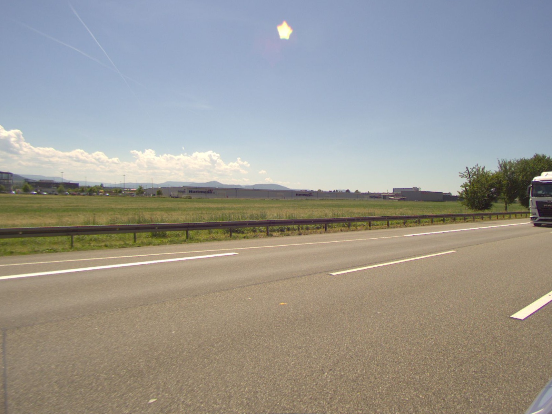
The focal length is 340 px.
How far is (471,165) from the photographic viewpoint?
149ft

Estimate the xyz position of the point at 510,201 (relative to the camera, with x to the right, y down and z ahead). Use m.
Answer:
(35.91, -0.79, 50.70)

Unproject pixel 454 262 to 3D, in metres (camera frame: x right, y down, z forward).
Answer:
(4.43, 1.33, 8.30)

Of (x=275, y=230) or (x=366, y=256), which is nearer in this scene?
(x=366, y=256)

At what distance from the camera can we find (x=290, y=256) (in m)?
9.32

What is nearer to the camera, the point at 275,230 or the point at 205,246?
the point at 205,246

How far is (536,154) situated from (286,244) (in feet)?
230

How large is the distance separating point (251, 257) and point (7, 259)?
20.1 ft

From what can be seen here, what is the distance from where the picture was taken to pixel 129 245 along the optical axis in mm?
11917

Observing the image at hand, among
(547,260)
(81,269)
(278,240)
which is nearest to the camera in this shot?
(81,269)

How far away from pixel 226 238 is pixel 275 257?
5405 mm

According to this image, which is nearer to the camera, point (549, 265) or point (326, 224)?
point (549, 265)

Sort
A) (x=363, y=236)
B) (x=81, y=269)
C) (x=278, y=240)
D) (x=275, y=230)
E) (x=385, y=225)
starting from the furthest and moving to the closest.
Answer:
(x=385, y=225) > (x=275, y=230) > (x=363, y=236) > (x=278, y=240) > (x=81, y=269)

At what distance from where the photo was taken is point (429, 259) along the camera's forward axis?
8820 millimetres

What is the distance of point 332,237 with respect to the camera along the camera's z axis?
14.6 meters

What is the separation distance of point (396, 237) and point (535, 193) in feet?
51.7

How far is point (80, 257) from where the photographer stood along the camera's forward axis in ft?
31.1

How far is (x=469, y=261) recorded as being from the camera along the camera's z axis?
8528 millimetres

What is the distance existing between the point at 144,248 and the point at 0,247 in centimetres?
443

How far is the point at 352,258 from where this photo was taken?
9058 mm

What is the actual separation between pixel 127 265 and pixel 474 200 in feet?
154

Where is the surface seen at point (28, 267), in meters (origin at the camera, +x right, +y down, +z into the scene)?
(-5.55, 1.31, 7.98)

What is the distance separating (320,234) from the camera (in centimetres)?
1590
